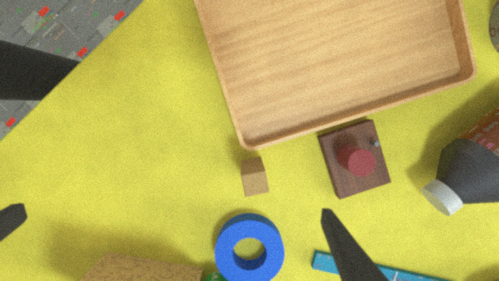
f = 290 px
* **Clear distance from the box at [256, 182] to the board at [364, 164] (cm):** 5.6 cm
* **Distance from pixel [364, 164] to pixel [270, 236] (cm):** 10.6 cm
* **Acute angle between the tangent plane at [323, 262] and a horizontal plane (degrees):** 0 degrees
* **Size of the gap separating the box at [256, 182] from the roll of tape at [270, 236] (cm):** 3.5 cm
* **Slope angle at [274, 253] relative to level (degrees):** 0 degrees
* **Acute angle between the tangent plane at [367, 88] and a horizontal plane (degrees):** 0 degrees
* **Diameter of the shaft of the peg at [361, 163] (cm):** 2.2 cm
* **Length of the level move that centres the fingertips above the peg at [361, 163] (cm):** 12.0 cm
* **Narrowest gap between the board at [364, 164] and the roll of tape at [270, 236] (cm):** 6.5 cm
